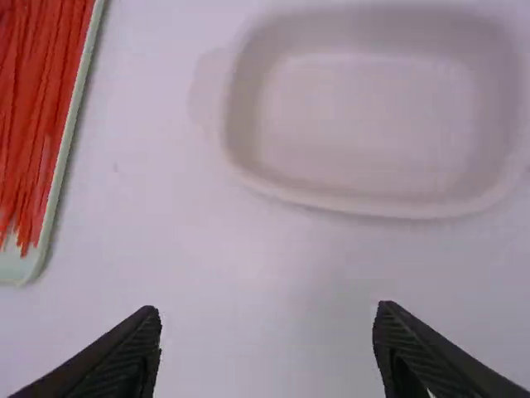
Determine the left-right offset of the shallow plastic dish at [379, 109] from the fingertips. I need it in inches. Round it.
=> 3 inches to the right
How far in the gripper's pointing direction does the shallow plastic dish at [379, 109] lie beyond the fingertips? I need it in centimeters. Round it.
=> 18 centimeters
